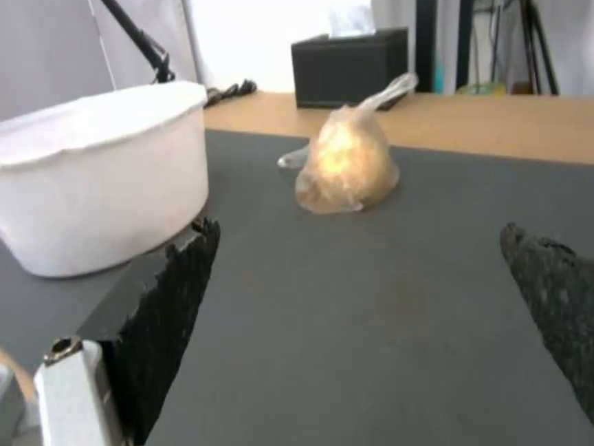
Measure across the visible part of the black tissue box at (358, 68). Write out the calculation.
True size ≈ 22.7 cm
Endpoints: (293, 76), (407, 63)
Size in the image = √((407 − 293)² + (76 − 63)²) = 115 px
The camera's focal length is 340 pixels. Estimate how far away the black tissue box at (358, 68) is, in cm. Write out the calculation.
Depth = focal length × true size ÷ size in the image = 340 × 22.7 ÷ 115 = 67.1 cm
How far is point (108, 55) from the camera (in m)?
1.063
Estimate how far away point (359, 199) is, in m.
0.344
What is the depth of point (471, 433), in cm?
18.1
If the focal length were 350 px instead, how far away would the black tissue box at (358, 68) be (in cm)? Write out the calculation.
Depth = focal length × true size ÷ size in the image = 350 × 22.7 ÷ 115 = 69.1 cm
